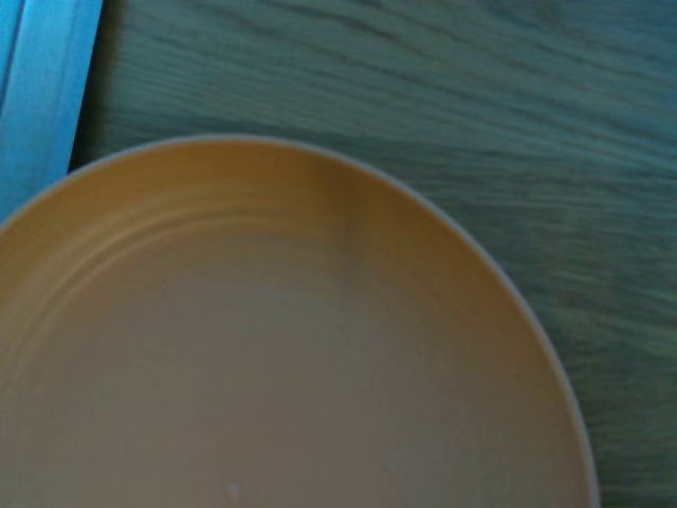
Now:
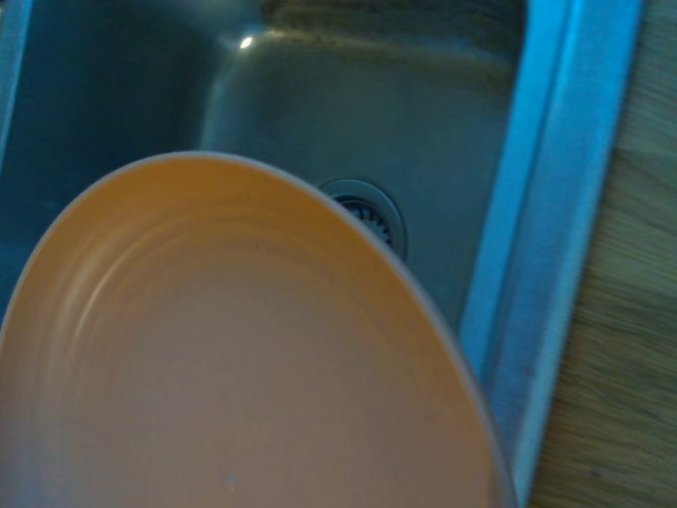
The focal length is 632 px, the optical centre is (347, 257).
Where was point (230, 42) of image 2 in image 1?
out of view
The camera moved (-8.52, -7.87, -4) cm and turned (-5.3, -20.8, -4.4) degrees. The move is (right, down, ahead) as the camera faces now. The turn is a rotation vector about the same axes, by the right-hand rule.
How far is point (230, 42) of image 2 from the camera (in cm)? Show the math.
Match in image 1: out of view, so can't triangulate
Depth ≈ 59.4 cm
